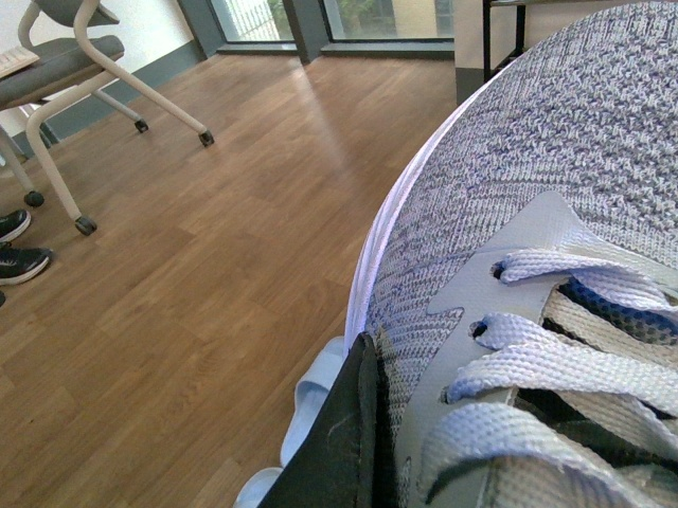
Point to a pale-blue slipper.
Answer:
[318,397]

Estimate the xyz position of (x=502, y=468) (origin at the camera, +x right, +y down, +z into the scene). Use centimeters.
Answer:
(2.4, 3.0, 6.0)

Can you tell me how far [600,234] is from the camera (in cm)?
8.9

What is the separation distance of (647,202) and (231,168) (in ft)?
4.702

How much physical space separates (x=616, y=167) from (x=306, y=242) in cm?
94.0

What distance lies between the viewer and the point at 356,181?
118.3 centimetres

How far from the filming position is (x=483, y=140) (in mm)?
119

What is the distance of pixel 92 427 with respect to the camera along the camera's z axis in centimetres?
78.6

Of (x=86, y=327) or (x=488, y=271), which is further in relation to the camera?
(x=86, y=327)

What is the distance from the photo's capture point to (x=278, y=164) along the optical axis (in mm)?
1374

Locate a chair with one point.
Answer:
(65,65)

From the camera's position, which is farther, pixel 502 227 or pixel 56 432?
pixel 56 432

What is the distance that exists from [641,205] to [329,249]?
900mm

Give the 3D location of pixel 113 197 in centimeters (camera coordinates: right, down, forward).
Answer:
(-79.4, -22.2, 148.5)

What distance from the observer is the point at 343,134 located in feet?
4.637

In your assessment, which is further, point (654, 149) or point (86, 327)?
point (86, 327)

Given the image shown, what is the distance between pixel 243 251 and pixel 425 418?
1031 millimetres

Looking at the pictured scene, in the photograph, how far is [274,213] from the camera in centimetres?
116.3

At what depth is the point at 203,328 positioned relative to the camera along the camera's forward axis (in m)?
0.898

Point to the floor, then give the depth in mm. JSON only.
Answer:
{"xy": [212, 242], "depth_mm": 1131}
